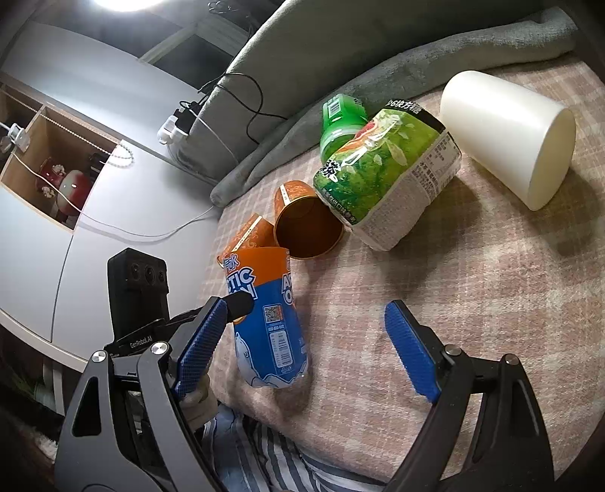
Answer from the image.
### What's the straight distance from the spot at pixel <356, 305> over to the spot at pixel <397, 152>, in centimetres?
13.0 centimetres

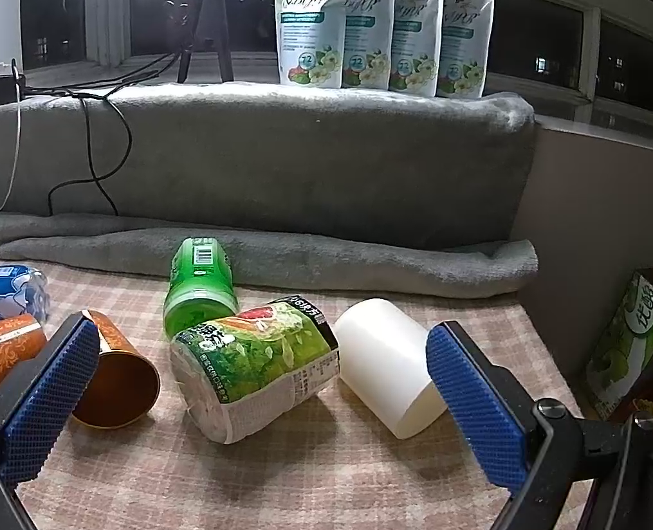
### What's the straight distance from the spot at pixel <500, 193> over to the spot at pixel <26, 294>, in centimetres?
51.3 centimetres

